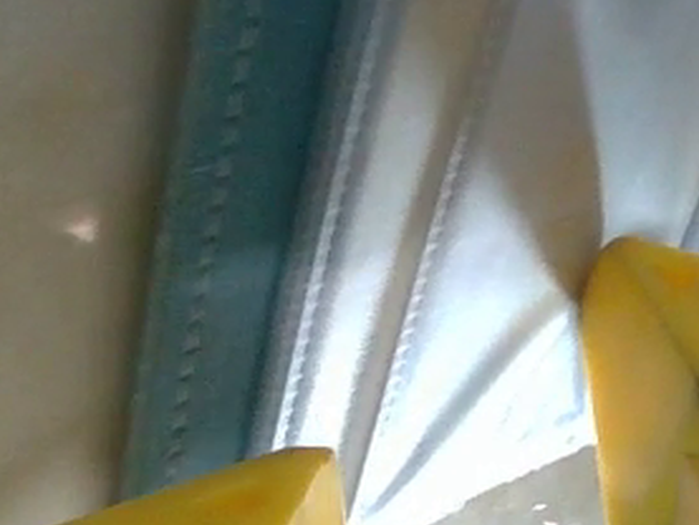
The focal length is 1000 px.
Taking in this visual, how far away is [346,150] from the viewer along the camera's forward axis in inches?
3.65

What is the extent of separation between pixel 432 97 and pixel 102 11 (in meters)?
0.031

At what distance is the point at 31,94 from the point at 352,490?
0.199ft

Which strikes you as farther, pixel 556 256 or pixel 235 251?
pixel 556 256

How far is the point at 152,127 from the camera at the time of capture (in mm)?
90

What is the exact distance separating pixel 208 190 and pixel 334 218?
0.040ft

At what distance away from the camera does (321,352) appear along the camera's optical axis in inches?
4.07

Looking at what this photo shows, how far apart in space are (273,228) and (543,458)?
0.241 ft

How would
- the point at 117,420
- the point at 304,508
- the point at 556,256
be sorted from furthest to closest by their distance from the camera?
1. the point at 556,256
2. the point at 117,420
3. the point at 304,508

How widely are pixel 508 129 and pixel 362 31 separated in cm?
2.6

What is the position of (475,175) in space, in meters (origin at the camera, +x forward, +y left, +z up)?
(0.106, -0.014, 0.009)

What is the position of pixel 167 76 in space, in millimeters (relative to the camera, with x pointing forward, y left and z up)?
(89, 16, 16)

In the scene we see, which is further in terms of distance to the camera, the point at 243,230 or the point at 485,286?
the point at 485,286

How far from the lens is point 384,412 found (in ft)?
0.380

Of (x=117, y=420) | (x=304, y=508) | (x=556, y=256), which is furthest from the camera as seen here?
(x=556, y=256)

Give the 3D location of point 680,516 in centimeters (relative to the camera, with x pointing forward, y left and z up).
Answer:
(9.1, -3.1, -2.3)

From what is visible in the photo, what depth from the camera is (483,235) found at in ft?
0.371

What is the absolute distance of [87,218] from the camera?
91 millimetres

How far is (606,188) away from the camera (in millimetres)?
125

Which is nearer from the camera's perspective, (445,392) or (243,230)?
(243,230)

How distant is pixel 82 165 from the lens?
88mm

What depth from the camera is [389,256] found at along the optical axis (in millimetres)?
103
